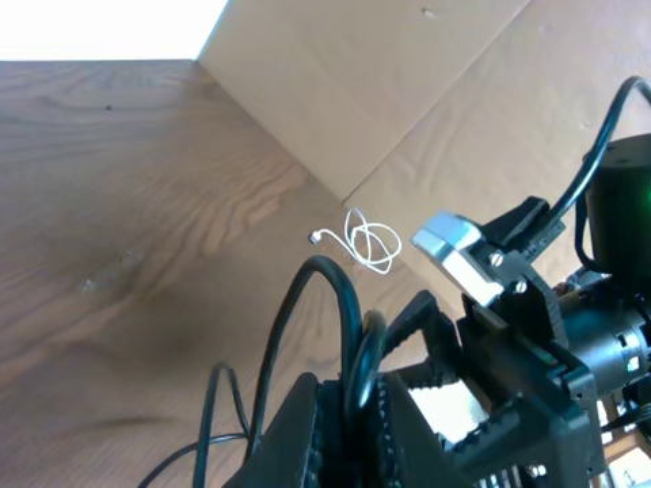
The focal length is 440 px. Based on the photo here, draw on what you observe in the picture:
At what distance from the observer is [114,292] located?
45.5 centimetres

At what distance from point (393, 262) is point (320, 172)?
233 millimetres

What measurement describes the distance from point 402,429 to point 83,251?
1.554 feet

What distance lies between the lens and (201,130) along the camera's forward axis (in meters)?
0.753

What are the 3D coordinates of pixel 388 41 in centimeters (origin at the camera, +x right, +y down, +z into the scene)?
(11.0, -35.1, 75.4)

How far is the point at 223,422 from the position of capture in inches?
17.08

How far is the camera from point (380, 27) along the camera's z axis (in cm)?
75.0

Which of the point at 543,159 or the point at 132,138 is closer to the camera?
the point at 132,138

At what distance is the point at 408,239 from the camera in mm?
887

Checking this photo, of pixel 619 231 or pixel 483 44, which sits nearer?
pixel 619 231

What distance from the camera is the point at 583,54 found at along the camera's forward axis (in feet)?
2.178

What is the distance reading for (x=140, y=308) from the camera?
462 mm

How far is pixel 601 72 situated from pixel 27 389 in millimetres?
831

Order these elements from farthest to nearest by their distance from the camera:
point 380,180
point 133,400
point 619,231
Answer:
point 380,180
point 133,400
point 619,231

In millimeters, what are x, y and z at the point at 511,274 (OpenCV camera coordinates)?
(85, 14, 196)

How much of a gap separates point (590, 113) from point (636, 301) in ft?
1.972

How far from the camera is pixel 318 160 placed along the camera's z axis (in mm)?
888

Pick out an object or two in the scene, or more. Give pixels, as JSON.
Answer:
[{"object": "small white cable", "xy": [372, 244]}]
